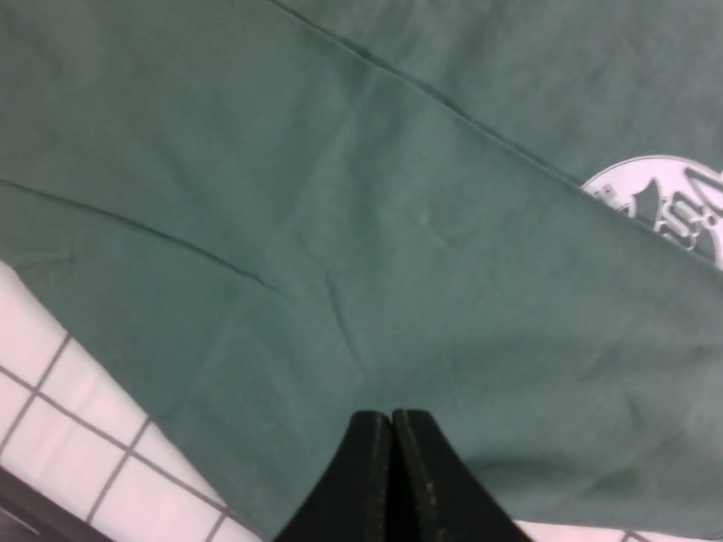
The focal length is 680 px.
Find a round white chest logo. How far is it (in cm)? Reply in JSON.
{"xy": [673, 194], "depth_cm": 27.8}
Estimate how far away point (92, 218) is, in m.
0.290
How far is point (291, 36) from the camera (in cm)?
28.7
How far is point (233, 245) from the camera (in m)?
0.285
